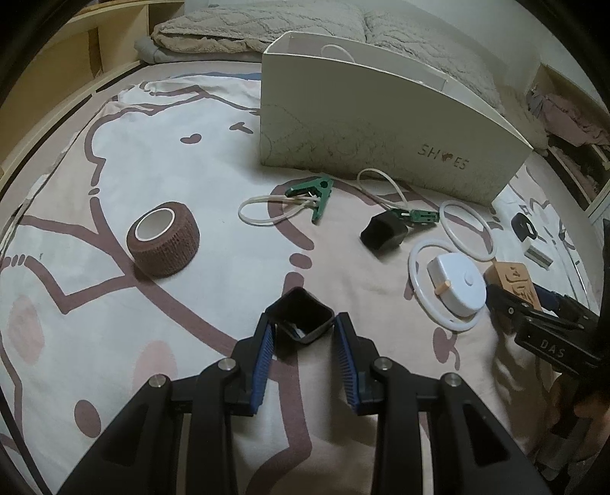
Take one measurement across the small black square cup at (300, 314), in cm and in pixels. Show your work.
Physical span ≈ 2.2 cm
Edge pixels: (286, 334), (314, 297)
Span in pixels = sqrt((314 - 286)^2 + (334 - 297)^2) = 46 px
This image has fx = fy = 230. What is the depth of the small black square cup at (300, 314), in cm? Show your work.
Depth = focal length * physical span / span in pixels = 230 * 2.2 / 46 = 11.0 cm
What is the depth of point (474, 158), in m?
0.18
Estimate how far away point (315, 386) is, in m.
0.11
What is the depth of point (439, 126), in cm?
15.7
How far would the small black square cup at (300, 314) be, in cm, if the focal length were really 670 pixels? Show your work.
Depth = focal length * physical span / span in pixels = 670 * 2.2 / 46 = 32.0 cm
